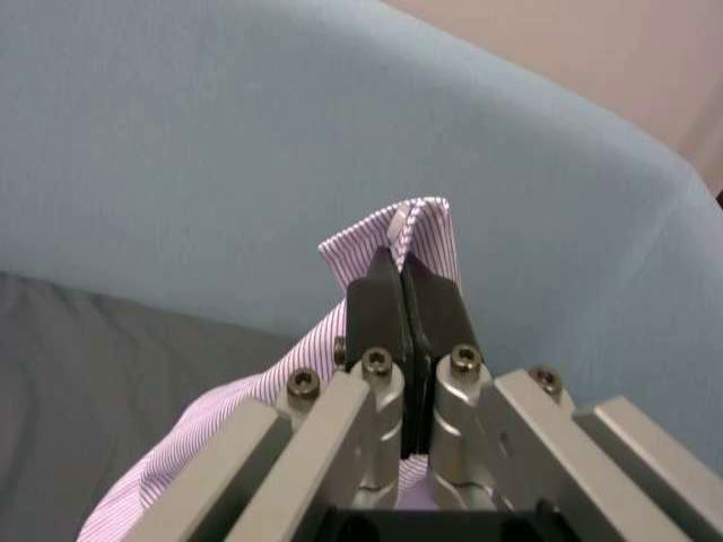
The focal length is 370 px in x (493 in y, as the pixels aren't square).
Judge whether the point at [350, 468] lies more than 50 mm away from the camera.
Yep
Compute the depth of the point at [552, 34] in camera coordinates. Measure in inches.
About 21.2 in
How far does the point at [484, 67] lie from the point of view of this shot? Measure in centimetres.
About 47.5 cm
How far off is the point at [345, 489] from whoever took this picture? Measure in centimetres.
About 7.2 cm
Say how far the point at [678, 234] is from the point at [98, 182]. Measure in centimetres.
About 79.9 cm
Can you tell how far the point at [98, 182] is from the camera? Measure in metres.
About 0.455 m
